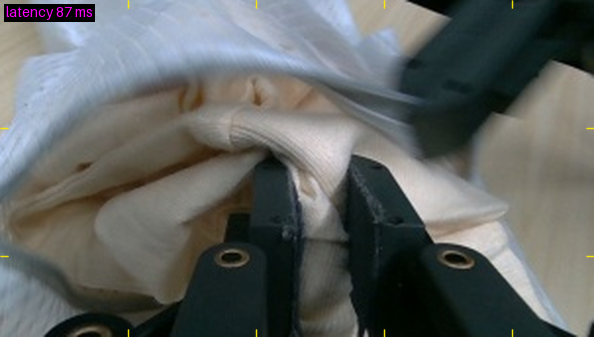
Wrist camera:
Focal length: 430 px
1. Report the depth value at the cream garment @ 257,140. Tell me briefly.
Around 10.5 cm.
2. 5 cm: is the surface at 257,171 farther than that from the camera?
Yep
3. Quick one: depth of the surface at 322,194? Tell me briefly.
Approximately 10.3 cm.
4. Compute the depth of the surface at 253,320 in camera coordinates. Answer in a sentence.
The depth is 5.8 cm.
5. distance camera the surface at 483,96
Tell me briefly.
9.6 cm, roughly.
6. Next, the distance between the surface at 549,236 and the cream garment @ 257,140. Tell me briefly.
Roughly 21.8 cm in a straight line.
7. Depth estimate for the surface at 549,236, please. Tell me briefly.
Estimated at 25.0 cm.
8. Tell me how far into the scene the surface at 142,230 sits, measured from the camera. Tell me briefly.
About 11.9 cm.
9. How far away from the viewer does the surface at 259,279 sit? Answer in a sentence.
The depth is 6.6 cm.
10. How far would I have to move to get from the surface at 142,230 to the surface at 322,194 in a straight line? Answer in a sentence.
It comes to 5.3 cm.
